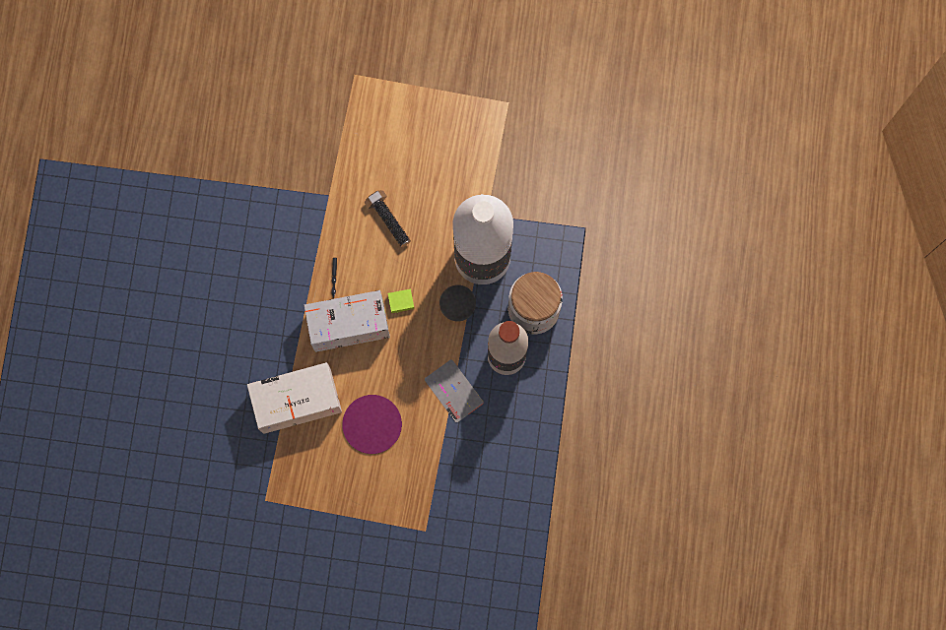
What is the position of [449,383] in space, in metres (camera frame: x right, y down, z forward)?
(-0.036, 0.106, 2.851)

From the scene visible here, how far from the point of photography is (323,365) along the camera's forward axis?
278.5cm

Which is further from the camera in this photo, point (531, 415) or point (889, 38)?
point (889, 38)

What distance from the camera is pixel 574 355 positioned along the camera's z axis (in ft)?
12.07

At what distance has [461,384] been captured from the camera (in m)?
2.85

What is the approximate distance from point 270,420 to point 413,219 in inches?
15.67

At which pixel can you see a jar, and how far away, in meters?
[535, 302], 2.758 meters

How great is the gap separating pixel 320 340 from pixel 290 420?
13.1cm

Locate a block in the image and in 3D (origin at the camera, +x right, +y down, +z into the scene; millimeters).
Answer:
(401, 300), at (-111, -22, 2858)

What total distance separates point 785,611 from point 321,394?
4.122 feet

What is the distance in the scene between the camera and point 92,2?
381.3cm

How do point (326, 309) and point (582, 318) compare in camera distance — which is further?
point (582, 318)

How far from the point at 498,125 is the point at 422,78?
0.89 metres

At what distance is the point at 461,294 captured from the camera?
282.1 cm

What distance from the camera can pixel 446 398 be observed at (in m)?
2.85

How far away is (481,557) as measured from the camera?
9.202 ft

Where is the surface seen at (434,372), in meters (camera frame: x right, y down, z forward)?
(-0.061, 0.090, 2.854)

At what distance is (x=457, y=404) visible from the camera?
284.5 centimetres
